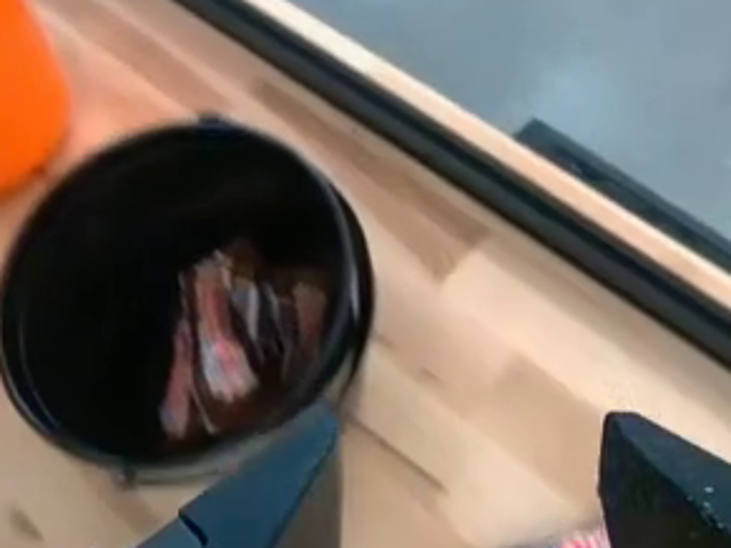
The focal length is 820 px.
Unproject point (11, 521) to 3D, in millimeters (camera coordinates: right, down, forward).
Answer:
(-177, 125, 413)

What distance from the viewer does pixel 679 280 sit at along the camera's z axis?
1.258ft

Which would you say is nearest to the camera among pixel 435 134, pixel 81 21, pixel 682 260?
pixel 682 260

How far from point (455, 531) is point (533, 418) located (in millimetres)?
65

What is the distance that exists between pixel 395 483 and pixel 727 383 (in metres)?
0.164

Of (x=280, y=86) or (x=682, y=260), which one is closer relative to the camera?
(x=682, y=260)

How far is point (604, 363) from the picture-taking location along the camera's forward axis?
38.8 cm

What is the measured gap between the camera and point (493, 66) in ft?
4.866

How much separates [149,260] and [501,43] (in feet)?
4.038

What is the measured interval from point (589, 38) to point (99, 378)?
1.306m

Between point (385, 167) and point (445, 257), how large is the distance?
0.066 m

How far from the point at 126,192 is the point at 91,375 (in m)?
0.083

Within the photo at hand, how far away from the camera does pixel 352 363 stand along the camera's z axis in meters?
0.318

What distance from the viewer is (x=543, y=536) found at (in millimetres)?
361

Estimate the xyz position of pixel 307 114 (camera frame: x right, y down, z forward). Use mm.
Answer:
(-32, -92, 484)

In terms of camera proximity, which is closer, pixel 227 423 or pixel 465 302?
pixel 227 423

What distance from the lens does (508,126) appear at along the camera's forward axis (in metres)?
1.420

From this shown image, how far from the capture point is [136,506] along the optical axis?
40.5 centimetres

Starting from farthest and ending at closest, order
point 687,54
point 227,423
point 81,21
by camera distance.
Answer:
point 687,54 > point 81,21 > point 227,423

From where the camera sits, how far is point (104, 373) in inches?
14.98

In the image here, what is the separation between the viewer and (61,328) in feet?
1.173

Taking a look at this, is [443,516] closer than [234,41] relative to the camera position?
Yes

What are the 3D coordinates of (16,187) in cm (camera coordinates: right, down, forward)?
(-20.6, -5.1, 50.0)
